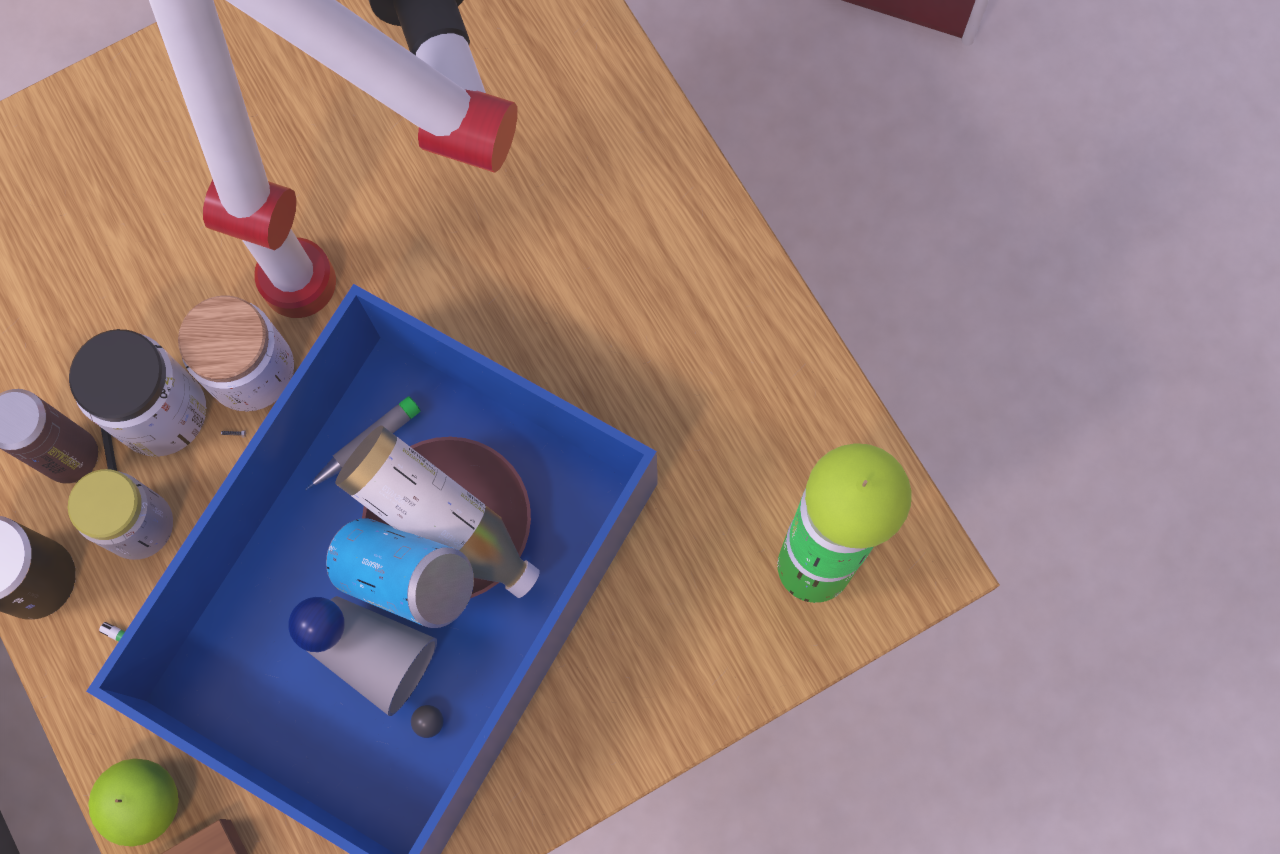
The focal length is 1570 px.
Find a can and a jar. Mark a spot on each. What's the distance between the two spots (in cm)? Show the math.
Can: pixel (45, 437), depth ≈ 132.1 cm
Jar: pixel (120, 514), depth ≈ 132.2 cm
Offset across the image ≈ 9.0 cm
Depth offset = 132.2 - 132.1 = 0.1 cm
Total distance = √(offset across the image² + depth offset²) = √(9.0² + 0.1²) = 9.0 cm
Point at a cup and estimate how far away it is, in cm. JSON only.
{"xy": [378, 656], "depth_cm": 131.0}
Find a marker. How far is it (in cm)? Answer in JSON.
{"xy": [388, 420], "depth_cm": 142.0}
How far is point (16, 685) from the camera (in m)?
2.033
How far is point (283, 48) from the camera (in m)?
1.542
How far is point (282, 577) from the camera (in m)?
1.403
